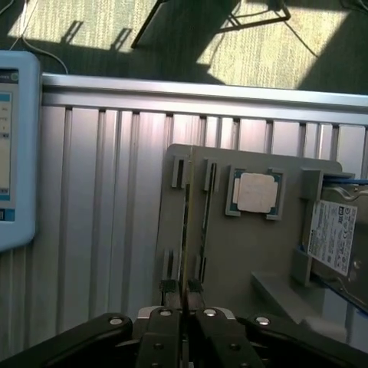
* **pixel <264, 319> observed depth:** 101 mm
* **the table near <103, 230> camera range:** 357 mm
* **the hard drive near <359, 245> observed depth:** 261 mm
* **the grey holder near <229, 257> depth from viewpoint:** 361 mm
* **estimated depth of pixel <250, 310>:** 365 mm
